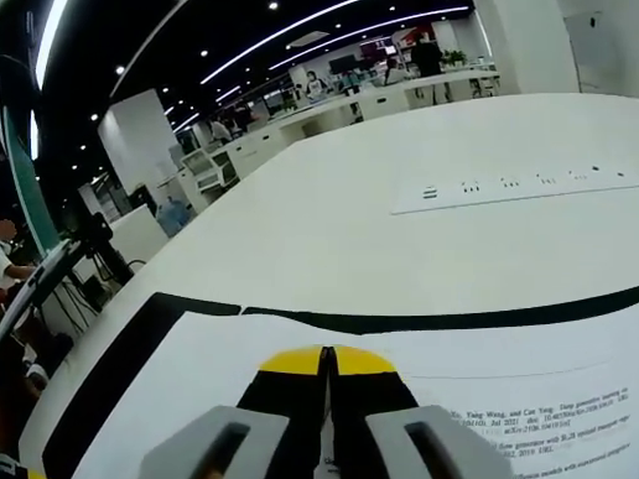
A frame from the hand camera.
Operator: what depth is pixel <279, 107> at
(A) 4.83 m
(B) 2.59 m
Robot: (A) 4.83 m
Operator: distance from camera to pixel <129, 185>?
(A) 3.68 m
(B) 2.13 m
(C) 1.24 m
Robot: (A) 3.68 m
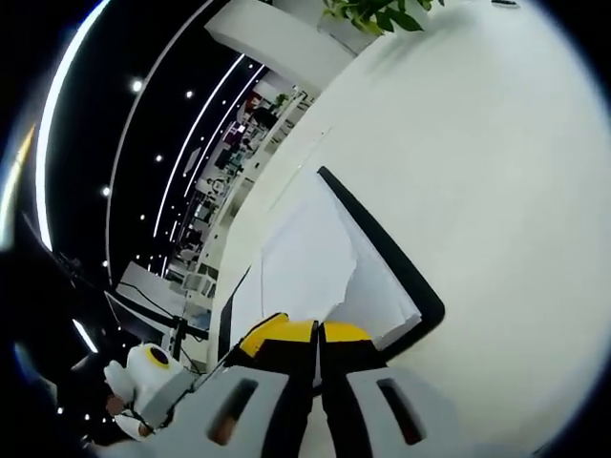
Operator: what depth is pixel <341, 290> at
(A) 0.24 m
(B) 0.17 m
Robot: (B) 0.17 m
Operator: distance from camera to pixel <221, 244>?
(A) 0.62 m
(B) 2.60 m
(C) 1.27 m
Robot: (B) 2.60 m
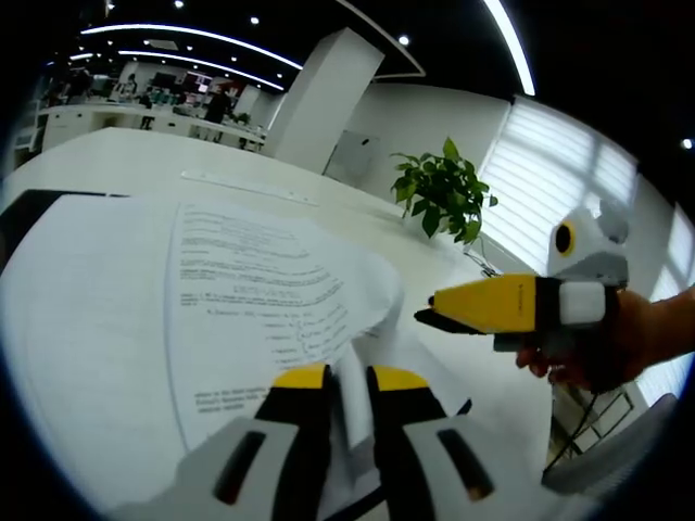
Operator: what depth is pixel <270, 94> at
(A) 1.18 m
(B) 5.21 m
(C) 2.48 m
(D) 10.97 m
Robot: (B) 5.21 m
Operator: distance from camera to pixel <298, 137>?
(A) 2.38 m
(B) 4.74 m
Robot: (A) 2.38 m
